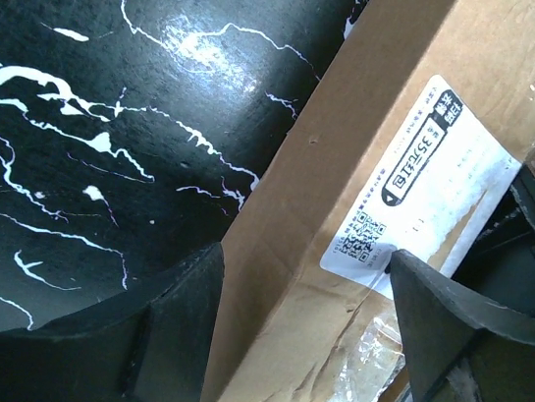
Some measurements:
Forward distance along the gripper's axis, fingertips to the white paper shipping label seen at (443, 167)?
About 0.018 meters
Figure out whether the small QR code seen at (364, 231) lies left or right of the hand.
Right
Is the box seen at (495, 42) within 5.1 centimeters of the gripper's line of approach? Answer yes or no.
No
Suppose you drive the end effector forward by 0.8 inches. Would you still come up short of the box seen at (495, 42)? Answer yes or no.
Yes
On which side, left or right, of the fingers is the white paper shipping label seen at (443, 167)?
Right
